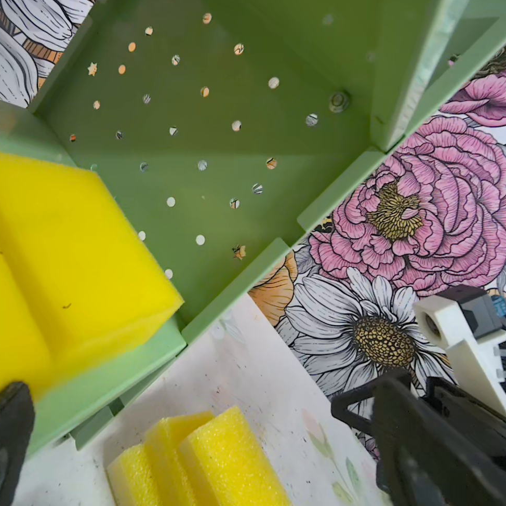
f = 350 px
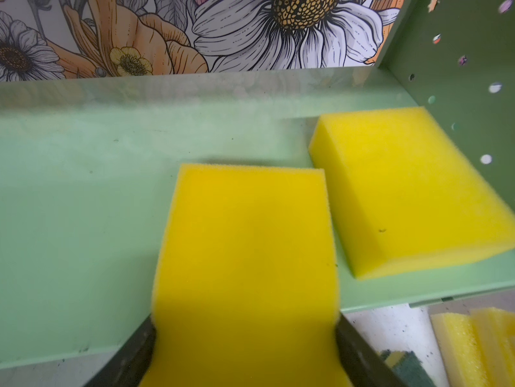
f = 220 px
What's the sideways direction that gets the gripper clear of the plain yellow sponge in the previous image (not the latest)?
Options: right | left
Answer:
right
